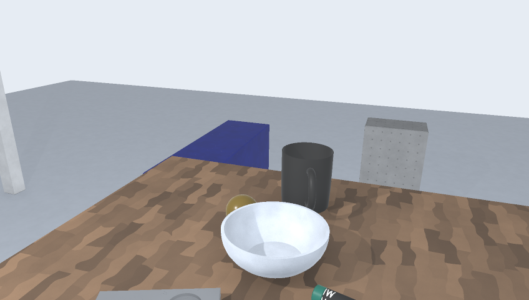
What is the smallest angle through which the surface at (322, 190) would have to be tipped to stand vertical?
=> 2°
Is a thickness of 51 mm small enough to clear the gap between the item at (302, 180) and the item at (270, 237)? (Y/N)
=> N
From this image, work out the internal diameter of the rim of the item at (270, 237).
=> 110 mm
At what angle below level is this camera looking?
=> 20°
